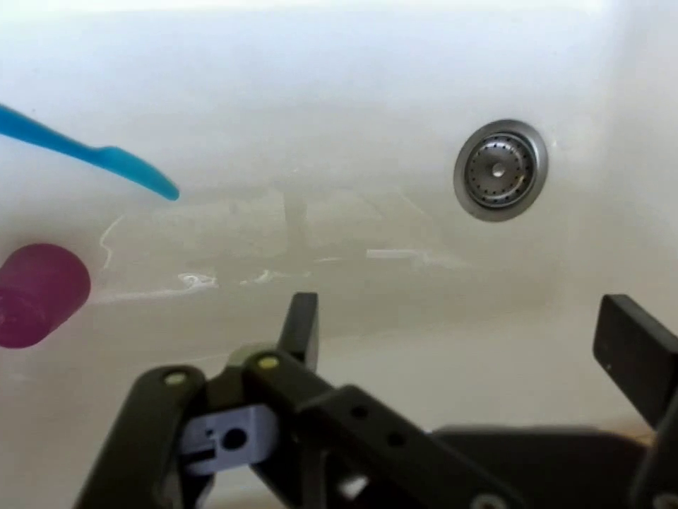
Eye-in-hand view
- nearer the camera, the purple cup located at (x=31, y=296) or the drain located at (x=500, y=170): the purple cup
- 3D distance between the purple cup located at (x=31, y=296) and the spot at (x=478, y=220): 442 millimeters
- distance from camera to the blue knife located at (x=77, y=149): 476 millimeters
- the blue knife located at (x=77, y=149)–the drain located at (x=500, y=170) distance: 425 millimeters
- the spot at (x=179, y=314) distance to camera: 545 millimeters
